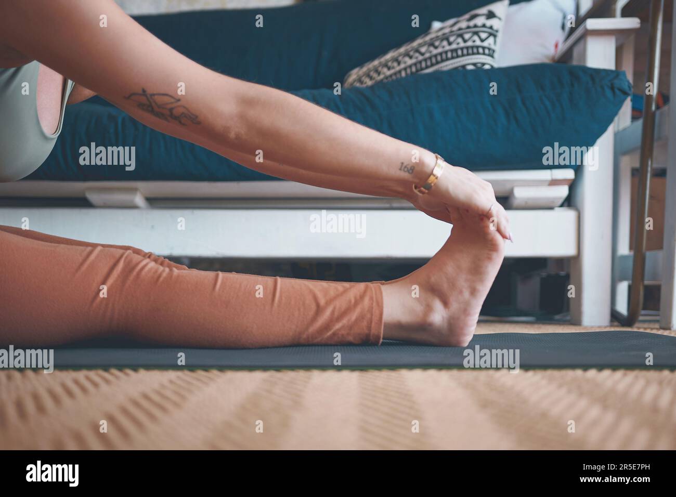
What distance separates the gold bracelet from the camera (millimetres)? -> 806 millimetres
